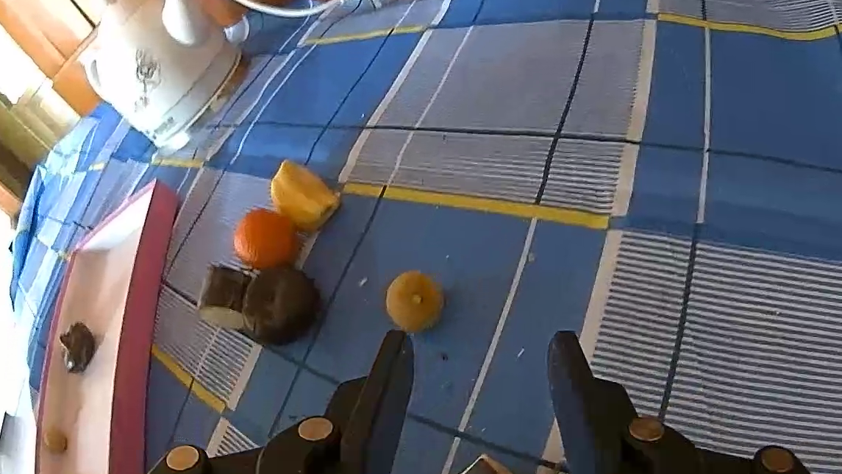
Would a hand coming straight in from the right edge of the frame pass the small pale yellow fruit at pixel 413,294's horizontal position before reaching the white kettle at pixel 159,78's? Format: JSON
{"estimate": "yes"}
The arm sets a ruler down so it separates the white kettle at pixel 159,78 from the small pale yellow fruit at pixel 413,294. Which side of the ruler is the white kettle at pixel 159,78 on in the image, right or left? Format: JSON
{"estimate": "left"}
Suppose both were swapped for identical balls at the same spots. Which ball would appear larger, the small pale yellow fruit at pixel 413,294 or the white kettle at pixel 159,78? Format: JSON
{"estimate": "the small pale yellow fruit"}
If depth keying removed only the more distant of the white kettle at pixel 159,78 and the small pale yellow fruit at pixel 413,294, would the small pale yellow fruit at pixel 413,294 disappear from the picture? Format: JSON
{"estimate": "no"}
